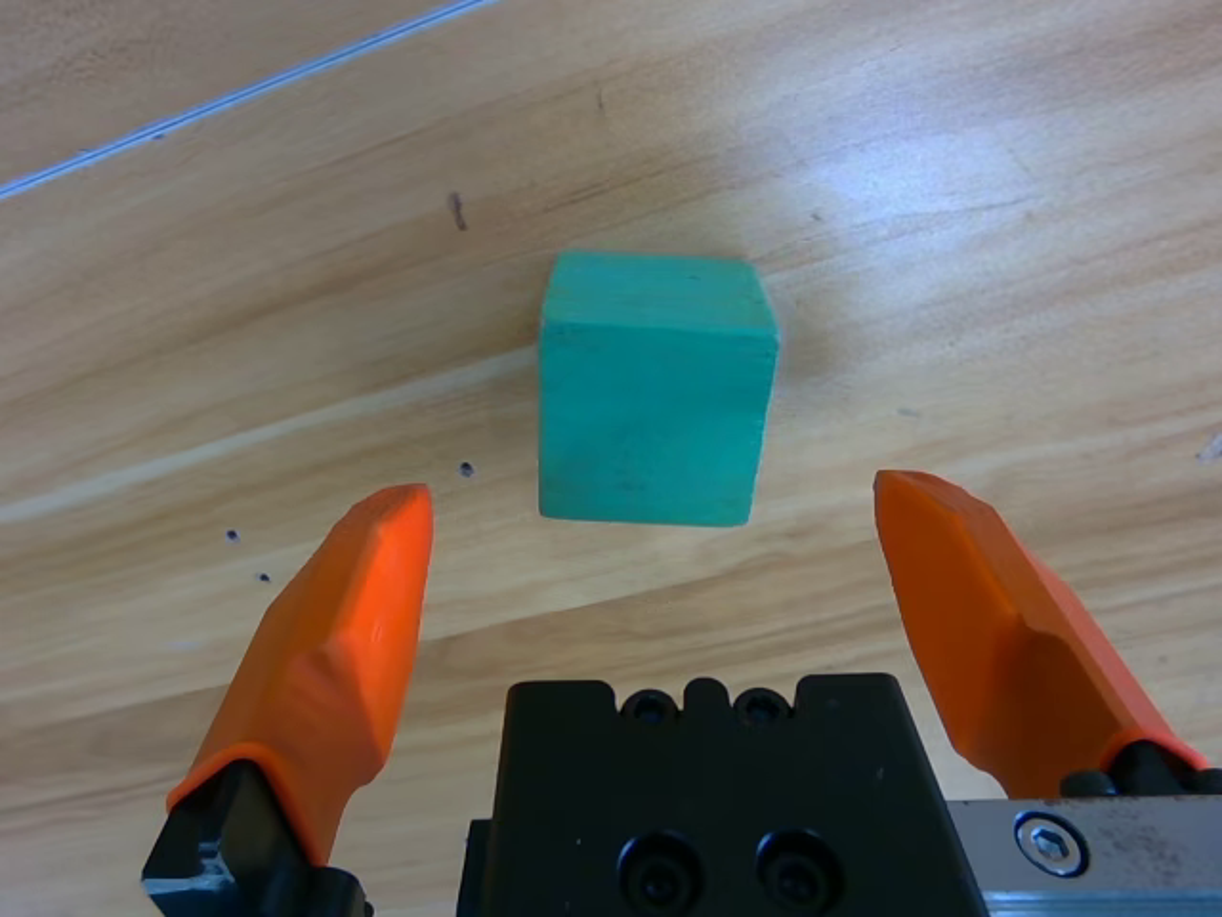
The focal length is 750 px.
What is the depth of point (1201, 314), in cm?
16.2
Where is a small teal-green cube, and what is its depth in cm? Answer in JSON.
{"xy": [659, 344], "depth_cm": 12.5}
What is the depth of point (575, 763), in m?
0.070
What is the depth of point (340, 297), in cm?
16.5
